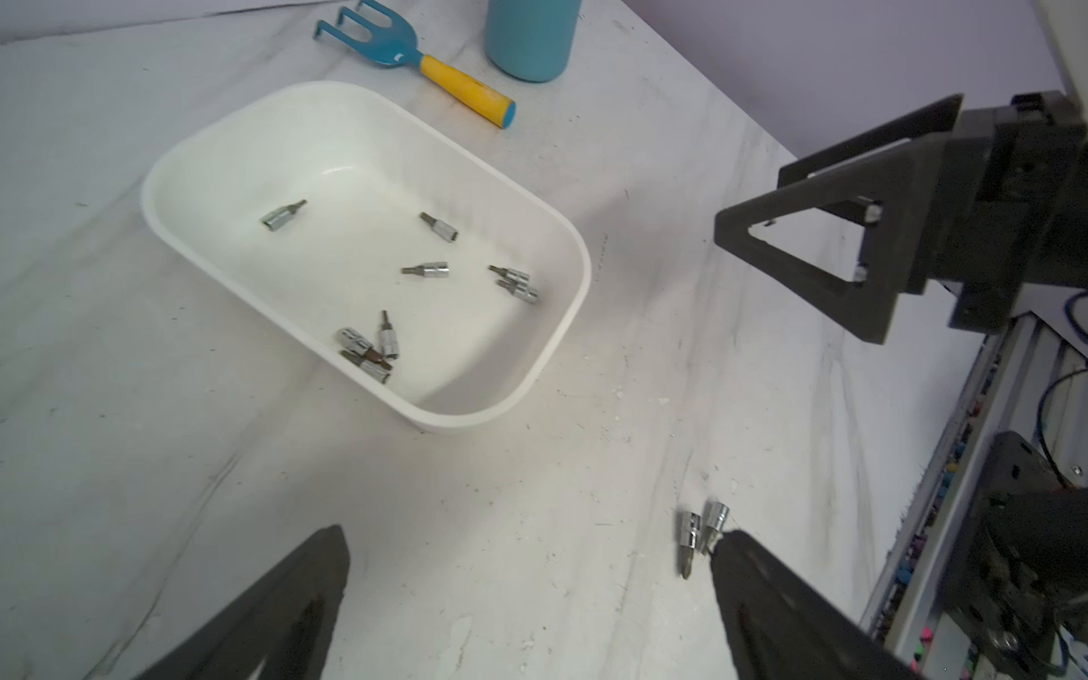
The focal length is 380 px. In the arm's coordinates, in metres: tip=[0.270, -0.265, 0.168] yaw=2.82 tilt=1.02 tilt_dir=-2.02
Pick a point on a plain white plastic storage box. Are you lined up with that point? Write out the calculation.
Plain white plastic storage box: at (326, 145)
Where the gripper would land if lowered vertically: (481, 566)
Error right in the image ≈ -0.142 m
Error up in the image ≈ 0.265 m
Image right, in the arm's axes = (cos(yaw), sin(yaw)) = (cos(2.82), sin(2.82)) = (-0.949, 0.316)
Image up, in the arm's axes = (-sin(yaw), cos(yaw)) = (-0.316, -0.949)
Move = error right * image right + error up * image up = -0.142 * (-0.949, 0.316) + 0.265 * (-0.316, -0.949) = (0.051, -0.296) m
Goal = tip + move = (0.270, -0.265) + (0.051, -0.296) = (0.321, -0.561) m
Length of the move = sqrt(0.051^2 + (-0.296)^2) = 0.300 m
Lined up (within 0.02 m)? 0.300 >= 0.02, so no
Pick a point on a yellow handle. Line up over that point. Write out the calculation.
Yellow handle: at (489, 102)
Where the gripper would land if lowered vertically: (481, 566)
Error right in the image ≈ -0.021 m, ignoring height (the point only appears right of the landing spot because of the viewpoint)
Error up in the image ≈ 0.370 m
Image right, in the arm's axes = (cos(yaw), sin(yaw)) = (cos(2.82), sin(2.82)) = (-0.949, 0.316)
Image up, in the arm's axes = (-sin(yaw), cos(yaw)) = (-0.316, -0.949)
Move = error right * image right + error up * image up = -0.021 * (-0.949, 0.316) + 0.370 * (-0.316, -0.949) = (-0.097, -0.358) m
Goal = tip + move = (0.270, -0.265) + (-0.097, -0.358) = (0.173, -0.623) m
Length of the move = sqrt((-0.097)^2 + (-0.358)^2) = 0.371 m
Lined up already (within 0.02 m)? 0.371 >= 0.02, so no
